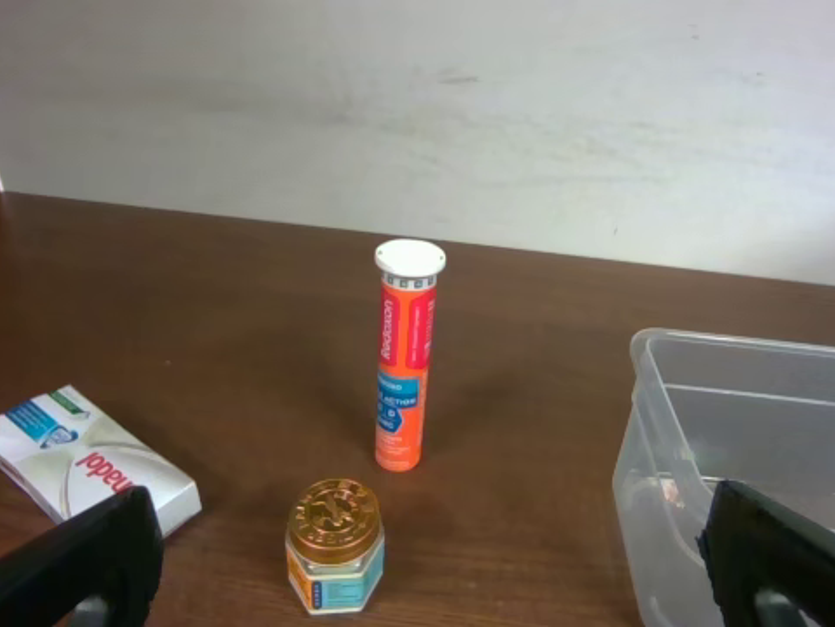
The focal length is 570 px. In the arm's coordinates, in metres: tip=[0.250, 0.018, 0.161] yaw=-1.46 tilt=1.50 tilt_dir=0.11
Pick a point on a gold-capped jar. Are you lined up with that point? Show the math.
Gold-capped jar: pixel (334, 530)
Spot straight below the gripper: below the picture
Gap right in the picture ≈ -0.032 m
Gap up in the picture ≈ 0.092 m
Picture right, in the arm's axes = (cos(yaw), sin(yaw)) = (cos(-1.46), sin(-1.46)) = (0.111, -0.994)
Picture up, in the arm's axes = (-sin(yaw), cos(yaw)) = (0.994, 0.111)
Move = gap right * picture right + gap up * picture up = -0.032 * (0.111, -0.994) + 0.092 * (0.994, 0.111) = (0.088, 0.042) m
Goal = tip + move = (0.250, 0.018) + (0.088, 0.042) = (0.338, 0.060) m
Distance to move = sqrt(0.088^2 + 0.042^2) = 0.098 m
Lined up (within 0.02 m)? 0.098 >= 0.02, so no
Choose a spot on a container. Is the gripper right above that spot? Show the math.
Container: pixel (407, 258)
Spot straight below the gripper: below the picture
Gap right in the picture ≈ -0.011 m
Gap up in the picture ≈ 0.187 m
Picture right, in the arm's axes = (cos(yaw), sin(yaw)) = (cos(-1.46), sin(-1.46)) = (0.111, -0.994)
Picture up, in the arm's axes = (-sin(yaw), cos(yaw)) = (0.994, 0.111)
Move = gap right * picture right + gap up * picture up = -0.011 * (0.111, -0.994) + 0.187 * (0.994, 0.111) = (0.185, 0.032) m
Goal = tip + move = (0.250, 0.018) + (0.185, 0.032) = (0.435, 0.050) m
Distance to move = sqrt(0.185^2 + 0.032^2) = 0.188 m
Lined up (within 0.02 m)? 0.188 >= 0.02, so no
